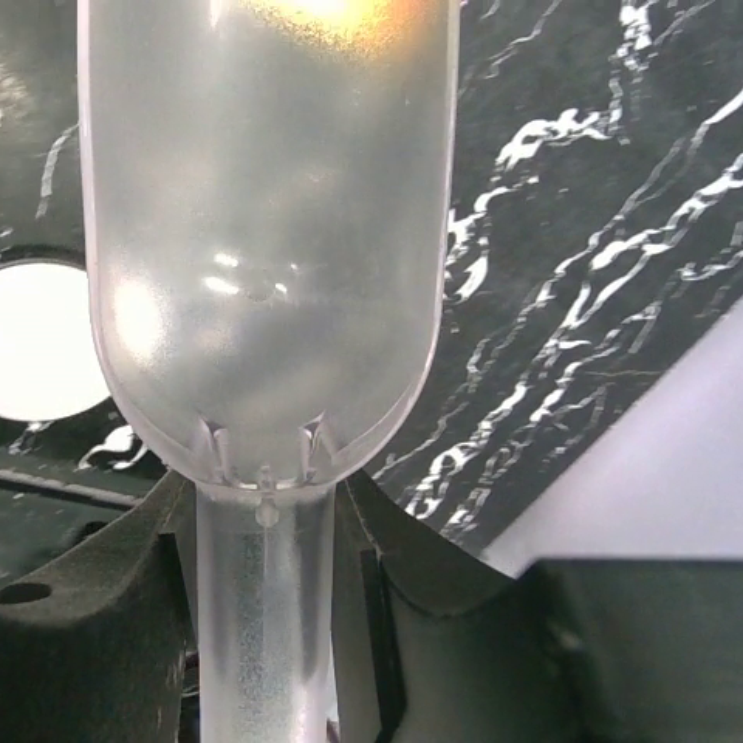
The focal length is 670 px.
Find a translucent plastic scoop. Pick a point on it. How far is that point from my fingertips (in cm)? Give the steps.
Where the fingertips would meet: at (268, 464), depth ~ 14.9 cm
Translucent plastic scoop: at (268, 104), depth ~ 10.3 cm
Ahead = object depth - fingertip depth = 10.3 - 14.9 = -4.6 cm
Right of the fingertips ~ 0.1 cm
Down from the fingertips ~ -6.1 cm
Straight-line distance = sqrt(ahead**2 + right**2 + down**2) = sqrt((-4.6)**2 + 0.1**2 + (-6.1)**2) = 7.6 cm
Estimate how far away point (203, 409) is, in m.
0.11
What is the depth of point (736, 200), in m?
0.40
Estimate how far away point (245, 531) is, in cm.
11.1
